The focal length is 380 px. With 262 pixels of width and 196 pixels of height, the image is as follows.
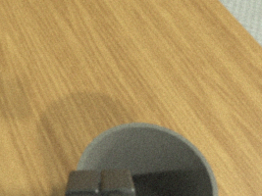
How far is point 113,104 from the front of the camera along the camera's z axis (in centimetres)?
33.3

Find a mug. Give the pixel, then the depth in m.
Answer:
[159,184], 0.275 m

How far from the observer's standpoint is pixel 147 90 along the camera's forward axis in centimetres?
34.9

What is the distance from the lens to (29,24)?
37.5cm

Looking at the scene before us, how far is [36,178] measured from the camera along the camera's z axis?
0.912 ft

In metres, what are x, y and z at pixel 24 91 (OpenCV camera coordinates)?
(-0.091, -0.005, 0.324)

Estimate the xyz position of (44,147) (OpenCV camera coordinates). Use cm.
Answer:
(-6.7, 3.9, 29.5)

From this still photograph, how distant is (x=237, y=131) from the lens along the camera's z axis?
0.34 m

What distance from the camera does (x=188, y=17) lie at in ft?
1.39

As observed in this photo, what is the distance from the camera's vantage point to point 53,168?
285 millimetres

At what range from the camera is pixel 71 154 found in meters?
0.30
